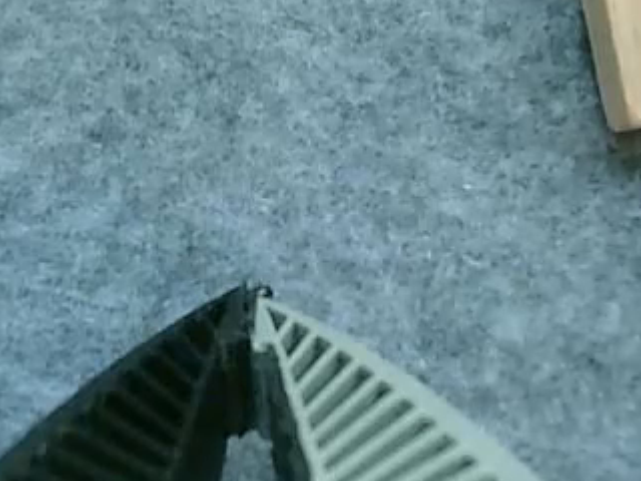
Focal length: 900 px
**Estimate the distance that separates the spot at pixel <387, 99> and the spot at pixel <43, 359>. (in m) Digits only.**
0.063

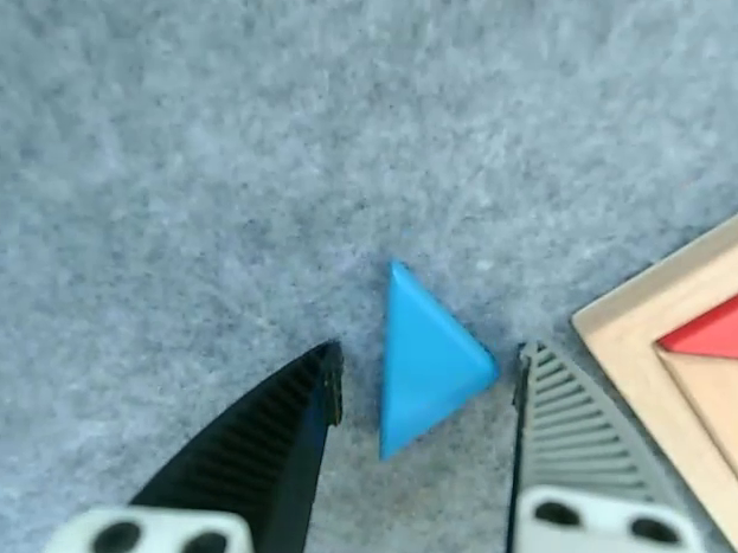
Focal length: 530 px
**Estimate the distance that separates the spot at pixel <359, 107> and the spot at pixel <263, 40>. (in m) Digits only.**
0.020

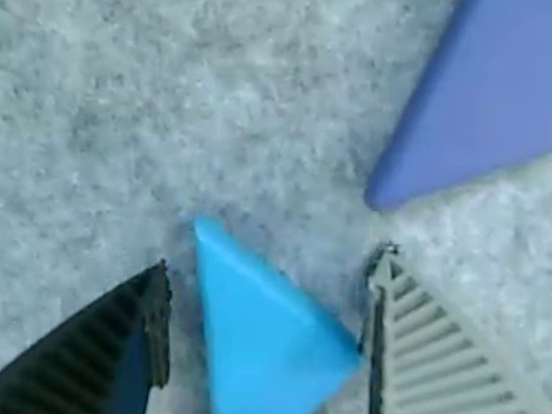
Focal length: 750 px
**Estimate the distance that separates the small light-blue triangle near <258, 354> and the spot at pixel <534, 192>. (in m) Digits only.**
0.049

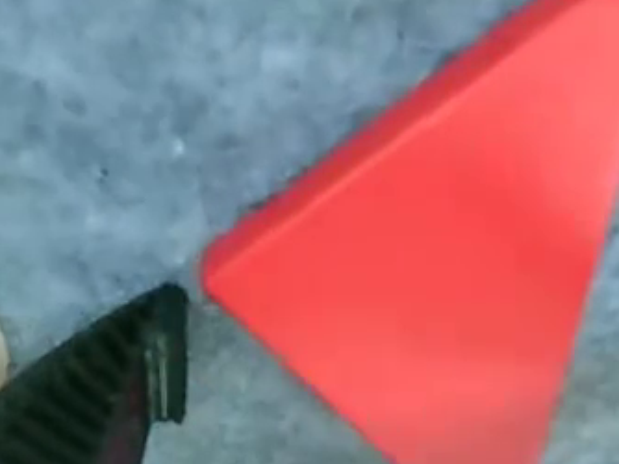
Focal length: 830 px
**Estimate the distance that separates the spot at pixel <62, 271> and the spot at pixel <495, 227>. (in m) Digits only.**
0.058

